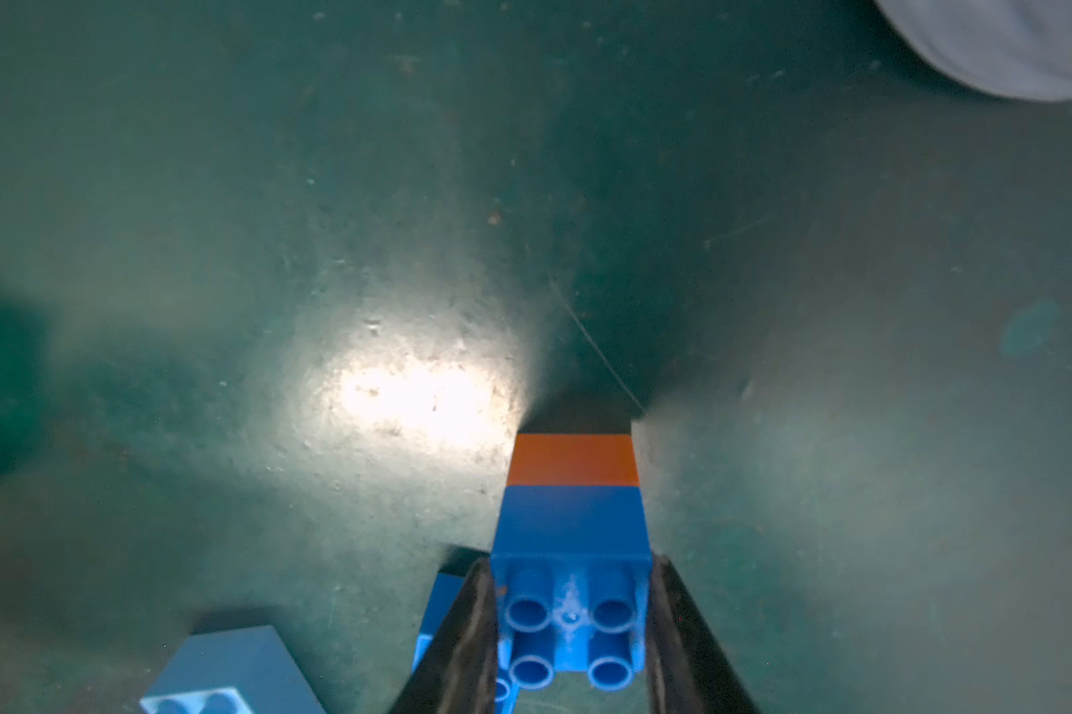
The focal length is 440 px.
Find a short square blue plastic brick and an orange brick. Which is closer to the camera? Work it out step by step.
Short square blue plastic brick: pixel (231, 686), depth ≈ 13.5 cm
Orange brick: pixel (556, 459), depth ≈ 11.0 cm
Depths: 11.0 < 13.5
Closer to the camera: orange brick
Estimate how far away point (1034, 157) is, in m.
0.093
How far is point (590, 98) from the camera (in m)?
0.091
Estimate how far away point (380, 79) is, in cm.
9.1
